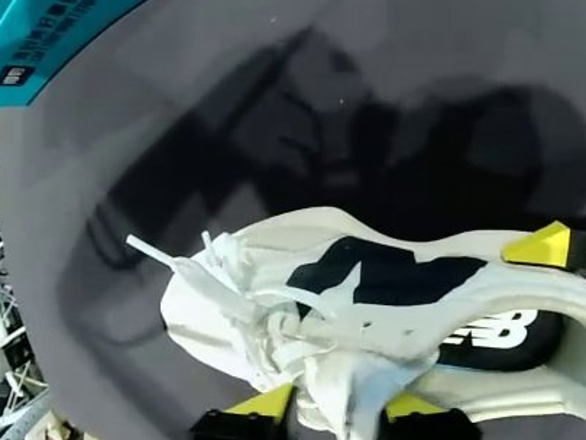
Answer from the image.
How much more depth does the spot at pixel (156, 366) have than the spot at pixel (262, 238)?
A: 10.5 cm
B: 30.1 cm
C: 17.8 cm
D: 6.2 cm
A
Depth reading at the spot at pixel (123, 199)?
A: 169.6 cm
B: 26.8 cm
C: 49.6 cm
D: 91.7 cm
B
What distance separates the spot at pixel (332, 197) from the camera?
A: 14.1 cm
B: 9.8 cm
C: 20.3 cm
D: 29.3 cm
C
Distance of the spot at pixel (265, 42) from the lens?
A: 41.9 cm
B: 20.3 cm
B
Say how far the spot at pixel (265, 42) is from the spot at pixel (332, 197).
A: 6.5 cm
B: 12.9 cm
B
